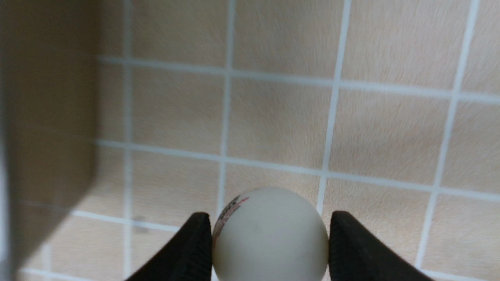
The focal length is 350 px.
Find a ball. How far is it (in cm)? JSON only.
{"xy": [270, 243], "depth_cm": 10.5}
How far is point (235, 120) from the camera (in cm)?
16.1
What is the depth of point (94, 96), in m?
0.16
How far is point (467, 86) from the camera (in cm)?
14.3
